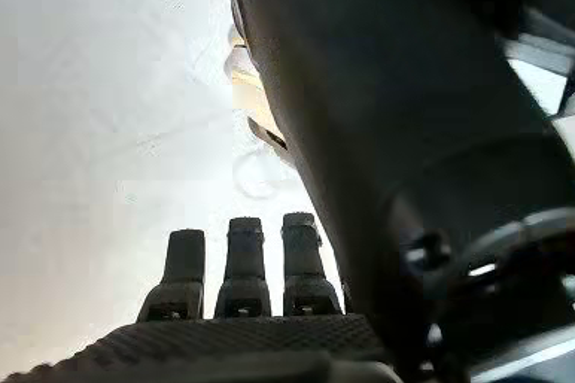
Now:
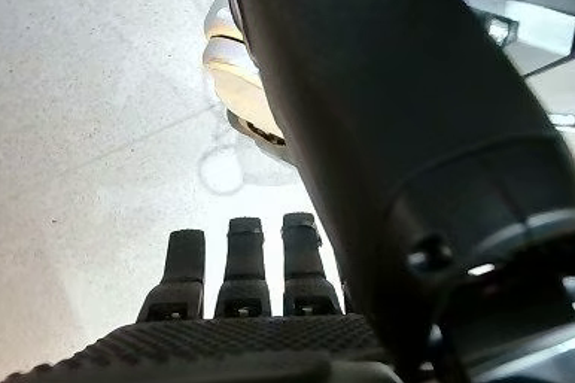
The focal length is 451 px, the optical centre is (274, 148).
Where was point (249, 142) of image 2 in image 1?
[270, 149]
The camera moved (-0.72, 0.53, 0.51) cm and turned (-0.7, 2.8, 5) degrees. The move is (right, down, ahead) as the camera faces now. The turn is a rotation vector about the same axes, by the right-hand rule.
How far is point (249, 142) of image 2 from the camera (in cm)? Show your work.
Match in image 1: (270, 149)
Lens distortion: small
Without the rotation = (270, 149) rotated by (0.7, -2.8, -5) degrees = (248, 145)
Shift in y = 145 - 142 = 3 px, too small to triangulate
Estimated depth ≈ 78.2 cm
